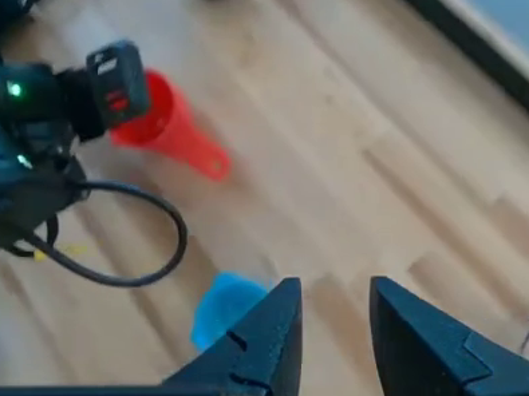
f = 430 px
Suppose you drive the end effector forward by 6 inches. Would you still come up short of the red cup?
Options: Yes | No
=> Yes
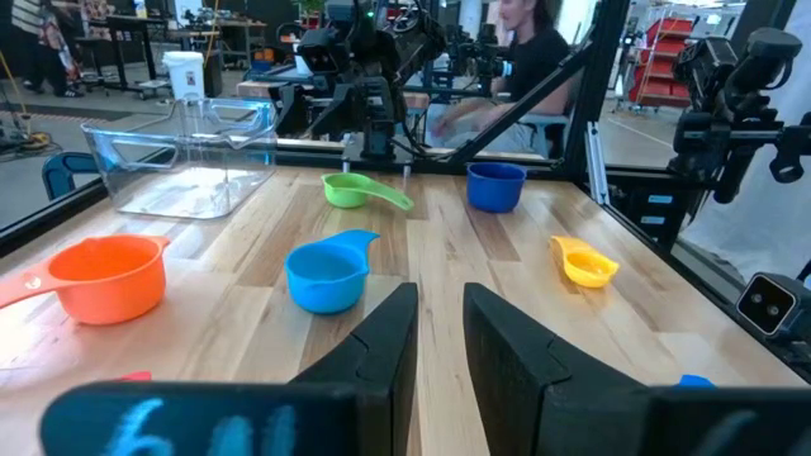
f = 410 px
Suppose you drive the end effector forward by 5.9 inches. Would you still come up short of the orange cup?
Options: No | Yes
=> Yes
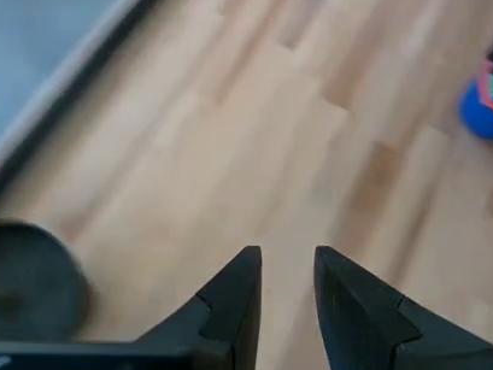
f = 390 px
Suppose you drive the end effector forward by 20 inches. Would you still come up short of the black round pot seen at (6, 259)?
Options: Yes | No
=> No
